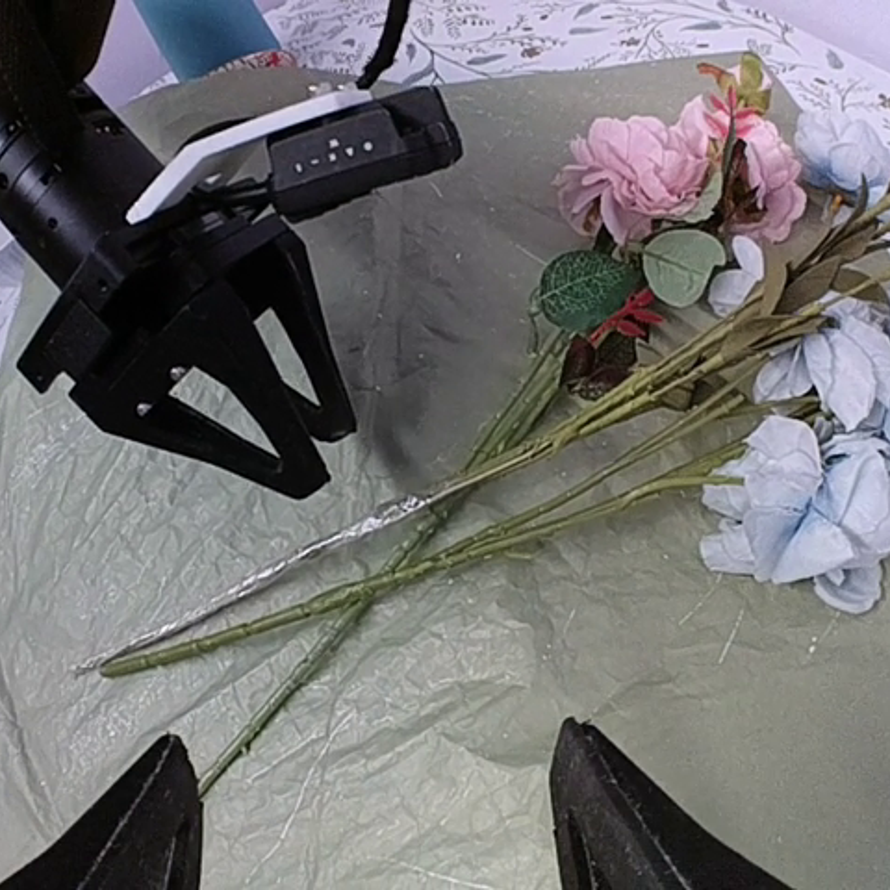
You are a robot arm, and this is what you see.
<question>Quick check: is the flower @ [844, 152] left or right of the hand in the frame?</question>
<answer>right</answer>
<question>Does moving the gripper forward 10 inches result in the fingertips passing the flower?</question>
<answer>yes</answer>
